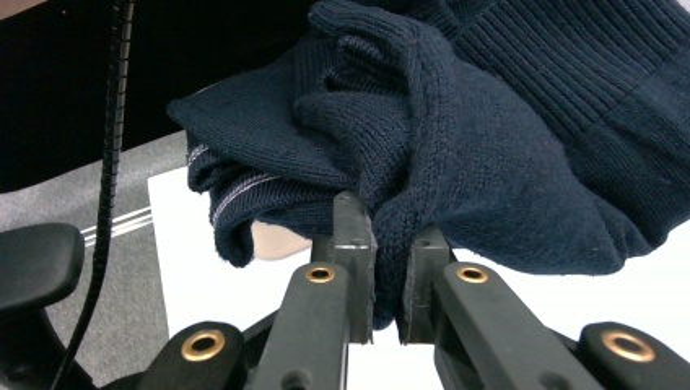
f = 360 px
Input: How long would a straight line from point <521, 317> to point <671, 278> be? Measure in centimetres.
Output: About 34.1 cm, straight-line.
Input: camera-to-point <484, 241> minus camera-to-knit located at <391, 244>? Measure in centimetres.
Output: 2.9 cm.
Input: Camera distance of point <308, 311>? Measure in centimetres.
Output: Point <308, 311> sits about 6.3 cm away.
